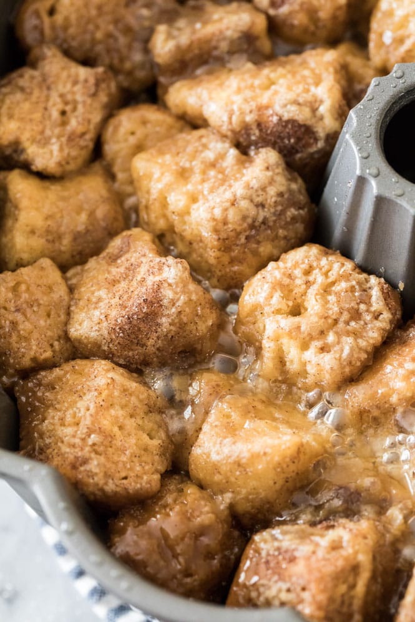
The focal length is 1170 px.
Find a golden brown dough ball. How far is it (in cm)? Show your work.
Position in the image: (273, 106)
Edge pixels: (165, 98), (346, 113)
Apparent size = √((346 - 165)² + (113 - 98)²) = 182 px
True size ≈ 4.7 cm
Distance from the camera = focal length × true size / apparent size = 1170 × 4.7 / 182 = 30.2 cm
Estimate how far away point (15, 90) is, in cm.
31.1
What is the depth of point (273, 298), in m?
0.28
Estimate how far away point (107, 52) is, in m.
0.33
